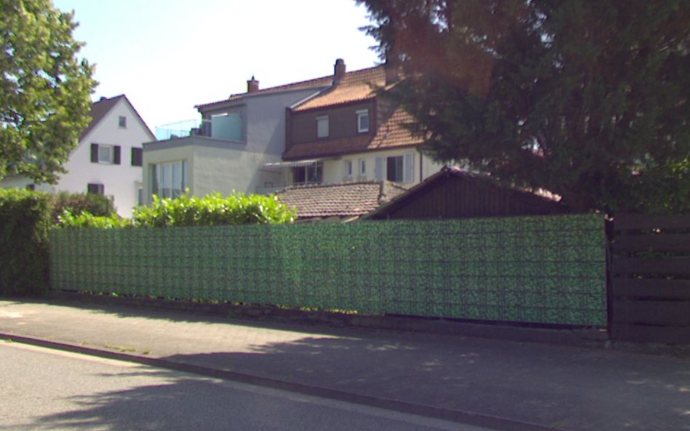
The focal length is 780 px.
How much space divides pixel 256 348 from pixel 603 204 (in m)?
4.74

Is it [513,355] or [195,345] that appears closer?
[513,355]

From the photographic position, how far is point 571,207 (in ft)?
36.9

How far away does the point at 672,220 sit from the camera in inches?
358

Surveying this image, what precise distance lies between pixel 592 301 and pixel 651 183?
1604mm

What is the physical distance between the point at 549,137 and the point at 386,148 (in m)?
29.6

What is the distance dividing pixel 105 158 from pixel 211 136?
885 inches

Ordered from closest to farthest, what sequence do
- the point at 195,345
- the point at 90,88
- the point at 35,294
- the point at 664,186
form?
the point at 664,186
the point at 195,345
the point at 90,88
the point at 35,294

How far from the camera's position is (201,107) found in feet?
143

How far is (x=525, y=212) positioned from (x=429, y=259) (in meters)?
1.54

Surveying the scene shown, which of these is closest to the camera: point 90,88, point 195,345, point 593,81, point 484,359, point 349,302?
point 593,81

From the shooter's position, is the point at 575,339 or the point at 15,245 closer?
the point at 575,339

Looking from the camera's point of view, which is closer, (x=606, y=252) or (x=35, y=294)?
(x=606, y=252)

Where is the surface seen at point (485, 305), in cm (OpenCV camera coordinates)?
(196, 122, 1080)

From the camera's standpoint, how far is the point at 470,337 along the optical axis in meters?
10.8

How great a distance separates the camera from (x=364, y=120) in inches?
1590

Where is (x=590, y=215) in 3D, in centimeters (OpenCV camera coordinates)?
(324, 0, 1022)

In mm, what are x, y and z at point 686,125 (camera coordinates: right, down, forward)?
(3649, -938, 8290)

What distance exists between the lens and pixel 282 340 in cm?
1094

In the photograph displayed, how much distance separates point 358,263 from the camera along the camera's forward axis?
1238cm

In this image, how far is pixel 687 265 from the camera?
8.97 meters

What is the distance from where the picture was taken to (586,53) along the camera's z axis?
25.9 feet

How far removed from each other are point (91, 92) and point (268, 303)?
733cm
